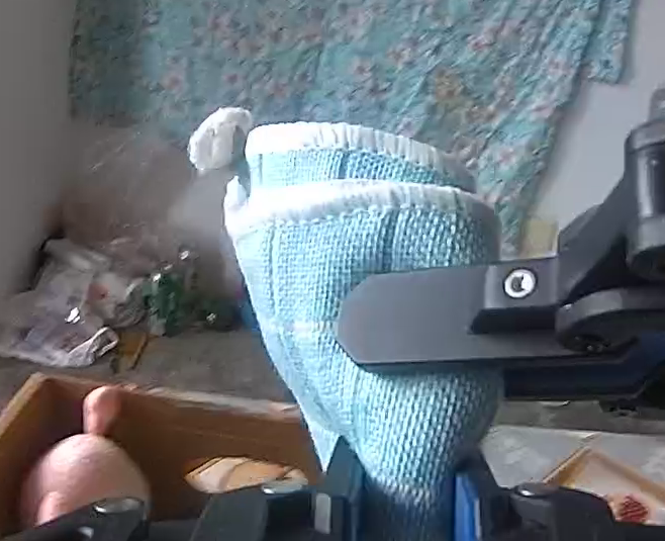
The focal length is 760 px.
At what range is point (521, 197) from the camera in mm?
1921

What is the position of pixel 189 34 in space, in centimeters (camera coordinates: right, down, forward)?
(-37.9, -61.0, 189.0)

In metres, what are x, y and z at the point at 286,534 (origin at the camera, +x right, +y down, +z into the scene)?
(-0.007, 0.035, 0.097)

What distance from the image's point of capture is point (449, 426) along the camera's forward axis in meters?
0.122

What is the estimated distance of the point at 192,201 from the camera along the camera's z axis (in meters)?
2.091

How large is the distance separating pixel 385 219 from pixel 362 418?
0.111 ft

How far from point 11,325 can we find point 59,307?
134 millimetres

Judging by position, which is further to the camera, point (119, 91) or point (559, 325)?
point (119, 91)

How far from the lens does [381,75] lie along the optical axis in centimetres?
186.5

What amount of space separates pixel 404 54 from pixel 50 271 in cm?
107.2

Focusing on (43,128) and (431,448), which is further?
(43,128)

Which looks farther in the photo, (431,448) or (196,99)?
(196,99)

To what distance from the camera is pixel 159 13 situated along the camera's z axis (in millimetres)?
1879

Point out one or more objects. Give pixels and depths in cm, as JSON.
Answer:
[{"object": "light blue cloth", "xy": [412, 417], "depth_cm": 12.2}]

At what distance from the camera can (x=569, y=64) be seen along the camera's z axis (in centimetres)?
178.8

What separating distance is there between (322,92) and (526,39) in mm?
530

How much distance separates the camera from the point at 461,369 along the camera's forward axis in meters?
0.120

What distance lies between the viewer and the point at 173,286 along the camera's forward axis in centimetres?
192.1
